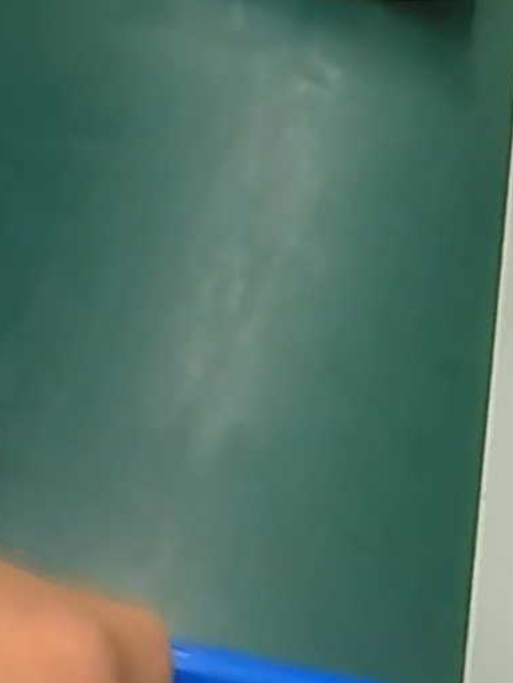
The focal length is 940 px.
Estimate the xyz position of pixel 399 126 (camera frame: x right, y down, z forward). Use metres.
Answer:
(0.066, -0.101, 0.444)

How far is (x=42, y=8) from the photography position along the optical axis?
47.4 cm

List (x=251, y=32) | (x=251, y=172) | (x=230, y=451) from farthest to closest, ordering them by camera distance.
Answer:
(x=251, y=32) > (x=251, y=172) > (x=230, y=451)

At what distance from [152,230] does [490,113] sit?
0.594 feet

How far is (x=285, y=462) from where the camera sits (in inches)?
12.96

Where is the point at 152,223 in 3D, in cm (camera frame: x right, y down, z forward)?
(-4.4, -4.9, 38.9)

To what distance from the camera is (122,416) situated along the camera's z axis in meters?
0.33

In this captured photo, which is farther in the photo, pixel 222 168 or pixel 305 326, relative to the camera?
pixel 222 168

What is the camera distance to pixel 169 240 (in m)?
0.38

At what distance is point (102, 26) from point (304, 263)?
0.612ft

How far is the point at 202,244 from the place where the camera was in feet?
1.25

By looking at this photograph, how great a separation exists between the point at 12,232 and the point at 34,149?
0.164 feet

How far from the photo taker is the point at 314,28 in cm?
47.7

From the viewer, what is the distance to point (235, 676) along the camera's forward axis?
0.25m

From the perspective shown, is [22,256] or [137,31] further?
[137,31]

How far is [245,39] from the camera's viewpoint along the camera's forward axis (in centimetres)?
47.1

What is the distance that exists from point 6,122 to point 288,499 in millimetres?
215

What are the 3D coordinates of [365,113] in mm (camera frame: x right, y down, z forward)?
(51, -107, 444)

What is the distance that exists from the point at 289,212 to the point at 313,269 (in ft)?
0.11

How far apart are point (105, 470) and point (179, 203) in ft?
0.43

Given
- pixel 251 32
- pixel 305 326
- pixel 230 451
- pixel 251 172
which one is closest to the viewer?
pixel 230 451

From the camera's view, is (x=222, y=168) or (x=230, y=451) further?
(x=222, y=168)

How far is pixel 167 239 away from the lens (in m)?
0.38
